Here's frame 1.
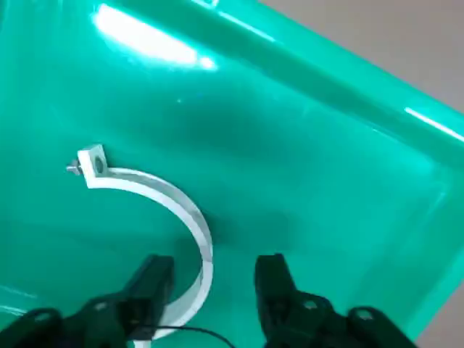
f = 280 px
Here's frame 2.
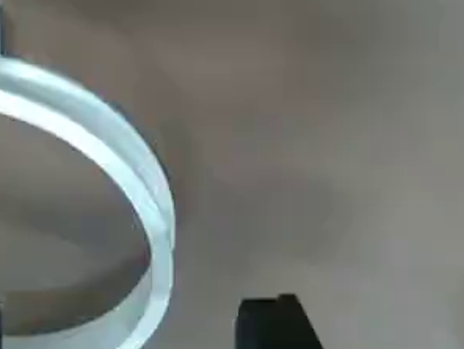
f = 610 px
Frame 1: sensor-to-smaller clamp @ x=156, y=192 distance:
15.2 cm
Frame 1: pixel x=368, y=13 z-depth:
15.9 cm
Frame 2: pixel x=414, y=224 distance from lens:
20.4 cm
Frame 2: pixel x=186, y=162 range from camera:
18.6 cm
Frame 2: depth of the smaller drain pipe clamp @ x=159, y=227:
17.6 cm
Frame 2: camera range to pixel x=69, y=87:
16.6 cm
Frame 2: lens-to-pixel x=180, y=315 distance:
22.2 cm
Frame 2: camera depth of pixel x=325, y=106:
17.8 cm
